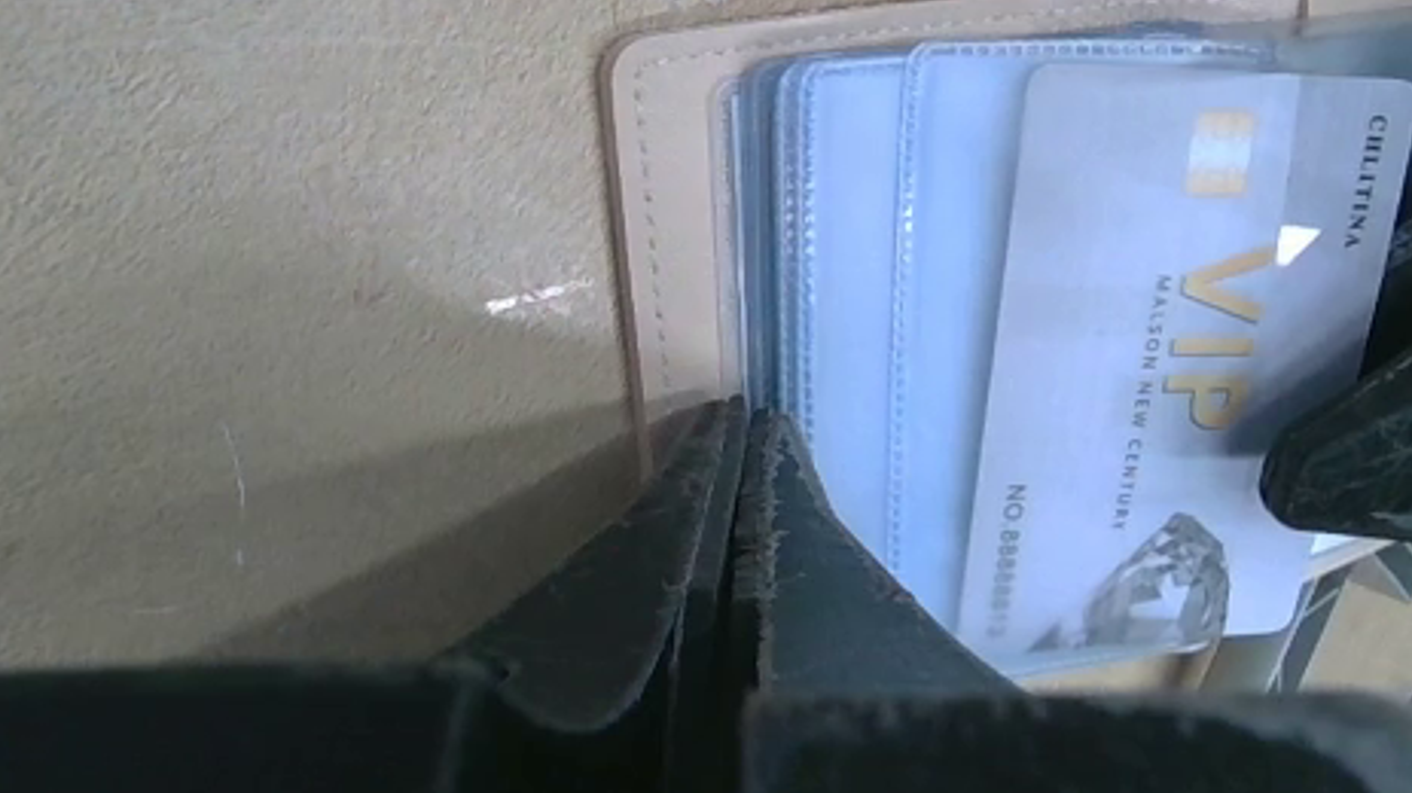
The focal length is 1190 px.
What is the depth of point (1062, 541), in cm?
16.5
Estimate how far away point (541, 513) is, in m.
0.139
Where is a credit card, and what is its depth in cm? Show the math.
Location: (1172, 324)
Opposite edges: (995, 344), (1333, 391)
Apparent size = √((1333 - 995)² + (391 - 344)²) = 341 px
Physical size ≈ 4.6 cm
Distance from the camera = focal length · physical size / apparent size = 1190 · 4.6 / 341 = 16.1 cm
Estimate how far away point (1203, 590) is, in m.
0.170
